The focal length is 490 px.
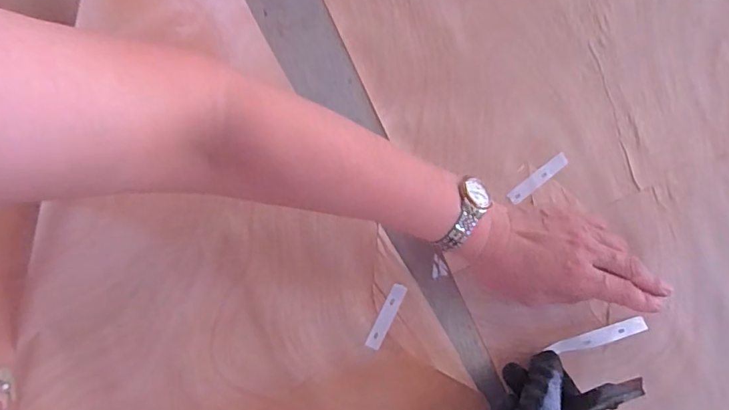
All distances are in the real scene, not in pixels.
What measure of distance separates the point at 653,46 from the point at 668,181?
138 millimetres

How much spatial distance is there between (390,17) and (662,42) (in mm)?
272

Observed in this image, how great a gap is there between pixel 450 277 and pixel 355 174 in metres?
0.17

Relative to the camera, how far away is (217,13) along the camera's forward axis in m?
0.42

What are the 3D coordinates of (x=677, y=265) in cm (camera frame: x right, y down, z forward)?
(28.6, 5.5, 43.8)

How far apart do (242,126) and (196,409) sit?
274 mm

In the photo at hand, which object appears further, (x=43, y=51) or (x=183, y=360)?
(x=183, y=360)

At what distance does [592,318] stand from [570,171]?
0.447ft

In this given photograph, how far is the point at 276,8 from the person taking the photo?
49.6cm

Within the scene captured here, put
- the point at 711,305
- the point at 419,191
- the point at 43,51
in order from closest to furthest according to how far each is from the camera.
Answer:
the point at 43,51 → the point at 419,191 → the point at 711,305

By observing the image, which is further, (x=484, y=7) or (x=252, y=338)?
(x=484, y=7)

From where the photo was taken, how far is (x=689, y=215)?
0.45 meters

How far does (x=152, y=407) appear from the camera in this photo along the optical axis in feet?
1.41

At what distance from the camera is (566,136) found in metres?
0.46

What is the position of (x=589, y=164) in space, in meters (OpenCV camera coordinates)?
(0.214, -0.038, 0.460)

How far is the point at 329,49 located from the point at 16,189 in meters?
0.32

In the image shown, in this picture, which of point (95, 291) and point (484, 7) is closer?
point (95, 291)

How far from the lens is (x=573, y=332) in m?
0.43

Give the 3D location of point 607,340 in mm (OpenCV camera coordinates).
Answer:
(211, 118, 418)

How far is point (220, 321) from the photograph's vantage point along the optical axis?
443 mm

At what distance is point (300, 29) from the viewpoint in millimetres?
488

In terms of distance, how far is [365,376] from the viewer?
42.9cm

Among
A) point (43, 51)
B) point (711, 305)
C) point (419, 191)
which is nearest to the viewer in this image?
point (43, 51)
